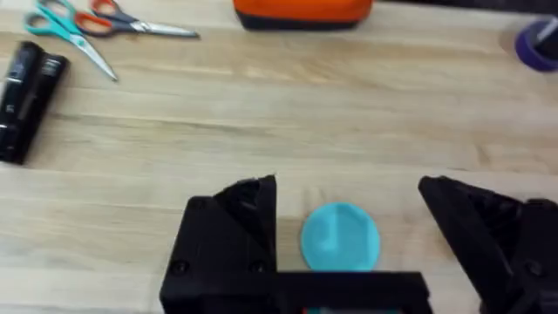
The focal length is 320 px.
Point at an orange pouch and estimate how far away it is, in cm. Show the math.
Location: (264, 14)
Opposite edges: (239, 15), (367, 15)
Apparent size = 367 - 239 = 128 px
True size ≈ 21.8 cm
Depth = focal length × true size / apparent size = 320 × 21.8 / 128 = 54.5 cm
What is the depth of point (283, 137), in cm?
50.9
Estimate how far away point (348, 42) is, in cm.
56.3
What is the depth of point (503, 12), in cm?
59.7
